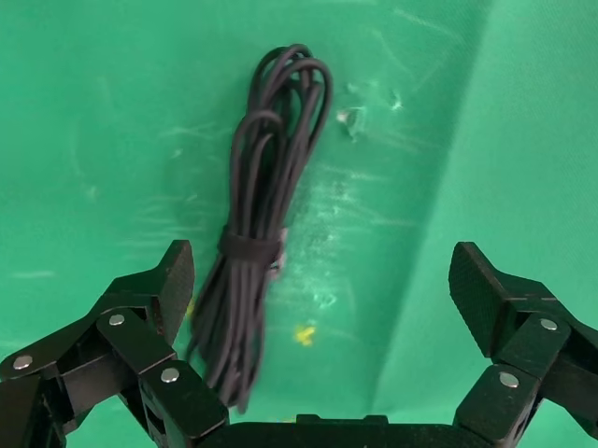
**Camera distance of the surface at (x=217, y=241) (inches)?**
7.7 inches

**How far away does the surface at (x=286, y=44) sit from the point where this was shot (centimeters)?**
17.3 centimeters

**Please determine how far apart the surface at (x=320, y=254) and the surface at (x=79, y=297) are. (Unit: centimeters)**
12.5 centimeters

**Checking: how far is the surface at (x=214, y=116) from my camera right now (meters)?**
0.180 meters

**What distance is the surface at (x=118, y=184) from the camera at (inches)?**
7.3 inches

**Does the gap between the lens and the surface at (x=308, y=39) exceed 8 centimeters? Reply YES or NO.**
YES

